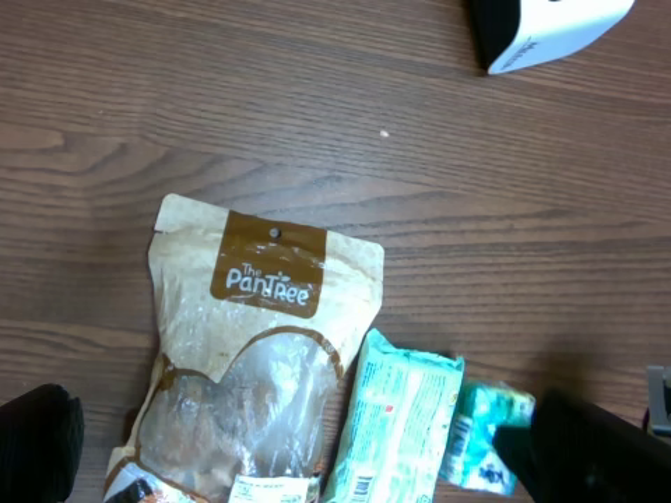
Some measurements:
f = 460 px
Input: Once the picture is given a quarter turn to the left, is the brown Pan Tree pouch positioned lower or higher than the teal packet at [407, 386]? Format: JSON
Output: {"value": "lower"}
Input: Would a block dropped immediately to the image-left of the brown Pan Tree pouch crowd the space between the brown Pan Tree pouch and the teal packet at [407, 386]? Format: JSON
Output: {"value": "no"}
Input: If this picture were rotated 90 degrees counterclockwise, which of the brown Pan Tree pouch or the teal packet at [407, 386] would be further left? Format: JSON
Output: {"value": "the brown Pan Tree pouch"}
